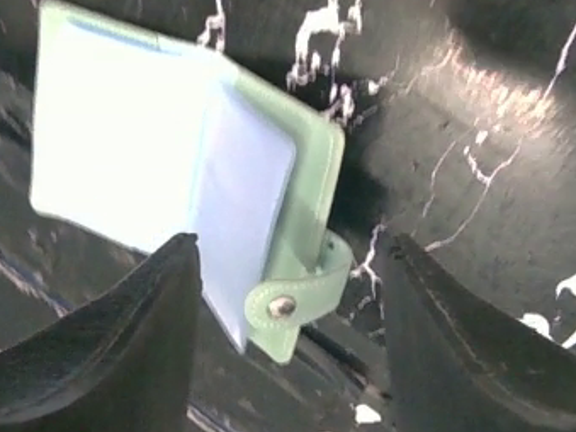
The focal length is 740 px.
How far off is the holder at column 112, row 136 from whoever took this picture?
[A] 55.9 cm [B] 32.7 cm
B
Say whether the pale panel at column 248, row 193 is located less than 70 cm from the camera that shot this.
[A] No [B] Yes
B
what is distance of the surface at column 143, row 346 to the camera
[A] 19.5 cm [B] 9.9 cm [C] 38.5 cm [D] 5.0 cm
B
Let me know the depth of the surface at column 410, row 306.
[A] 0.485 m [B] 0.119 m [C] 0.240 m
B
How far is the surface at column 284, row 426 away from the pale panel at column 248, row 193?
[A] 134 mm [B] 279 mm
A
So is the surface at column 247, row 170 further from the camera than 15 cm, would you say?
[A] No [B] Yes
B
